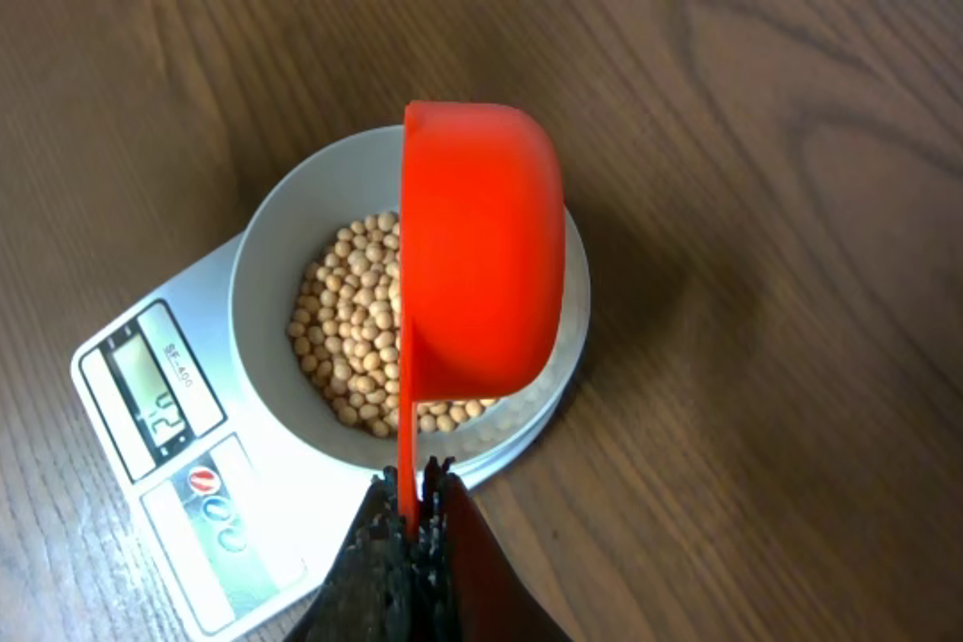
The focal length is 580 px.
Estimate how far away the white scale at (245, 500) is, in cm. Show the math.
Real size ≈ 15.0 cm
Opposite edges: (141, 301), (302, 595)
Size in pixels = √((302 - 141)² + (595 - 301)²) = 335 px
Distance from the camera = focal length · real size / size in pixels = 580 · 15.0 / 335 = 26.0 cm
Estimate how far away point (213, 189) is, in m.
0.304
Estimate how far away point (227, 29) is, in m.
0.325
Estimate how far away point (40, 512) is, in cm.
27.8
